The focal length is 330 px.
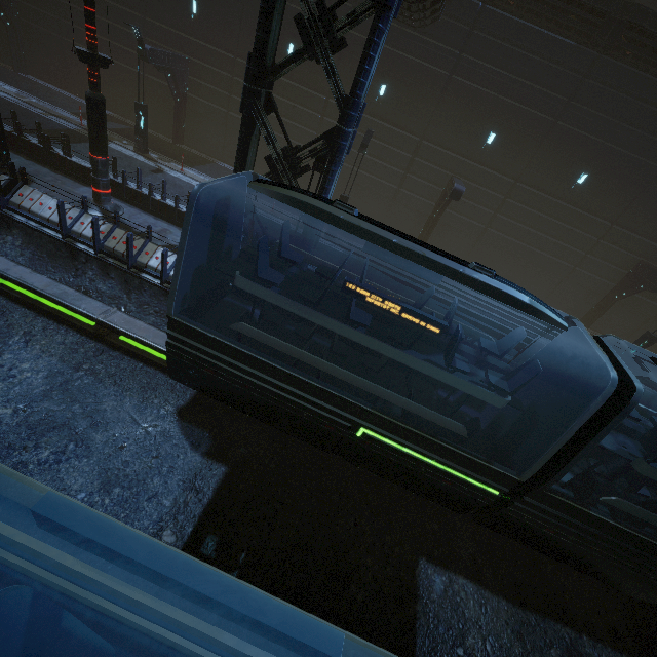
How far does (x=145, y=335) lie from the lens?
30.7 feet

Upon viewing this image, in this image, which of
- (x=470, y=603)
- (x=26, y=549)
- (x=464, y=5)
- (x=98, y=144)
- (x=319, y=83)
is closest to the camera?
(x=26, y=549)

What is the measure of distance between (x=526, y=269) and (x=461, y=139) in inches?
359

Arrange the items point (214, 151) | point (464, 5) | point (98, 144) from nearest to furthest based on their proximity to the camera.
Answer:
1. point (98, 144)
2. point (464, 5)
3. point (214, 151)

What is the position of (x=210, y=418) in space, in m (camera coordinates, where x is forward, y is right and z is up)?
(8.88, -3.18, -2.43)

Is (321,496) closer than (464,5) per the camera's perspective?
Yes

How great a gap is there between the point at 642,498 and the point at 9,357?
1663 centimetres

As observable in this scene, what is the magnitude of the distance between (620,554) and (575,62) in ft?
67.3

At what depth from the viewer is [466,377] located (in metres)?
6.69

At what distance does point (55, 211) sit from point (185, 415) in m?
8.43

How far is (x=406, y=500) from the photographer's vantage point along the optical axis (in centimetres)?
898

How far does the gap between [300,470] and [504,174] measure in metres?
19.9

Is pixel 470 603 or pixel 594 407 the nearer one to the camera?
pixel 594 407

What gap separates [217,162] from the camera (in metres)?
22.3

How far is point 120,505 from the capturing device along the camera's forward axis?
671 centimetres

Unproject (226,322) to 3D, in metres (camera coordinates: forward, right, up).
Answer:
(8.31, -2.58, 0.14)

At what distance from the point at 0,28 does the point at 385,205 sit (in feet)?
93.7

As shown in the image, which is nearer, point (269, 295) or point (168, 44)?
point (269, 295)

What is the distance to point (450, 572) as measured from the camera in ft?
26.0

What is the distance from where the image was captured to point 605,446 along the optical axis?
6488mm

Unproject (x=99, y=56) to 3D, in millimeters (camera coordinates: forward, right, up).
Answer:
(10117, -7066, 8362)

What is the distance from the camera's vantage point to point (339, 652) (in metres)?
1.82

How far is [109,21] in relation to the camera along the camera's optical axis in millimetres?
20094
